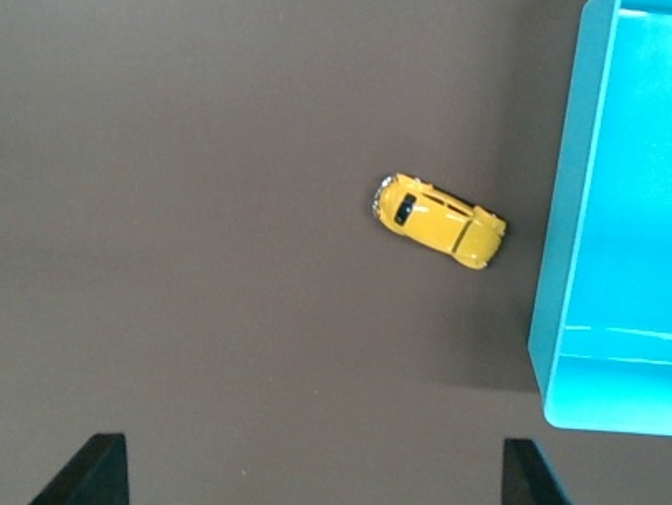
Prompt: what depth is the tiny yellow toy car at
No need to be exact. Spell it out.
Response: twenty inches

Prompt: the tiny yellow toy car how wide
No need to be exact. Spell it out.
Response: two inches

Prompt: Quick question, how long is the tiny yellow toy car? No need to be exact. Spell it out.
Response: four inches

